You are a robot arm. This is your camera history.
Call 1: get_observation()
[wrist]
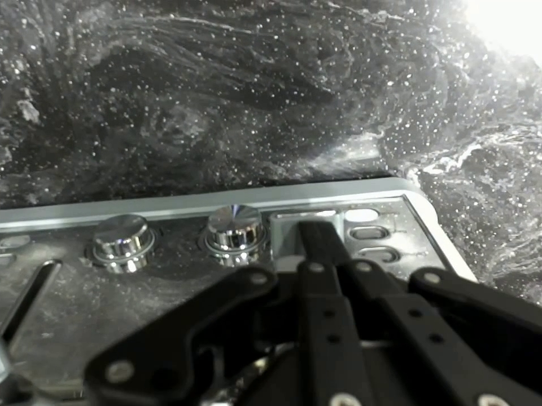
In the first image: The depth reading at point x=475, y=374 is 78 millimetres.
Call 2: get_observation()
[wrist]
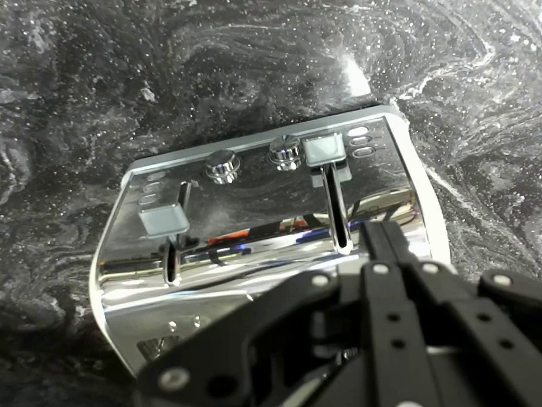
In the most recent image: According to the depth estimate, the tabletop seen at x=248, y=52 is 374 millimetres from the camera.
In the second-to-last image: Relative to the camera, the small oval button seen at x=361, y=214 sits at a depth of 220 millimetres.
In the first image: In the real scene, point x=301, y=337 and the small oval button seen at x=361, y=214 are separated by 138 millimetres, point to point.
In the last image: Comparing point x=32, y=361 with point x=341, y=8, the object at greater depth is point x=32, y=361.
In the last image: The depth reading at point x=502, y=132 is 420 millimetres.
